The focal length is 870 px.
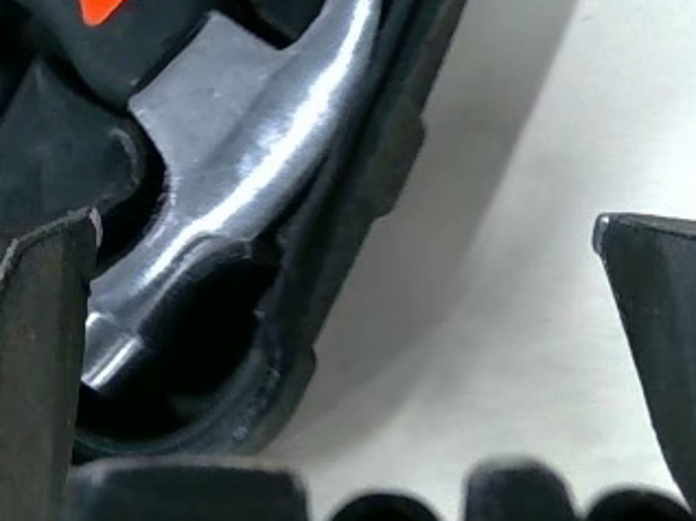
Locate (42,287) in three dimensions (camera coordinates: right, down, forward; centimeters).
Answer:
(-2.9, 0.3, 8.2)

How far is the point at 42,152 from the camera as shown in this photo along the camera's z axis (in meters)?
0.15

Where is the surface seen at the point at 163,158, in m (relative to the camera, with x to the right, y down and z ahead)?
(-0.032, -0.018, 0.147)

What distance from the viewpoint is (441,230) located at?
145 mm

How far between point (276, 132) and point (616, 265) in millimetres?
55

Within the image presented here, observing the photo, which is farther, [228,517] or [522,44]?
[522,44]

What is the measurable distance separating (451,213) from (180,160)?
4.6 centimetres

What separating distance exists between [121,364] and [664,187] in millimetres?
89

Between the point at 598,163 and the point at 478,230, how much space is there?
22 mm

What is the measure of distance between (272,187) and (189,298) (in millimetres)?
22

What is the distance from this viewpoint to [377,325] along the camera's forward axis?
144 millimetres

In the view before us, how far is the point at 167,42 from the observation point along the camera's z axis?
148mm

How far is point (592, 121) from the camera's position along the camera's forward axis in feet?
0.46

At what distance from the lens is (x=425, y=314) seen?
0.14 metres

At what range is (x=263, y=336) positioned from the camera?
0.13 metres

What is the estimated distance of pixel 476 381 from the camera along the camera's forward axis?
13.7 cm

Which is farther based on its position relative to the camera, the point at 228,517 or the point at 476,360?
the point at 476,360

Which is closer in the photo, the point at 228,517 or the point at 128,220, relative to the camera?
the point at 228,517

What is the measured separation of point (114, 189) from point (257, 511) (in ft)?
0.36

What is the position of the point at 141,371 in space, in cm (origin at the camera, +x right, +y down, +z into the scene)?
(-3.3, 1.7, 13.7)

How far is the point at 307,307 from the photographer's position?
128mm
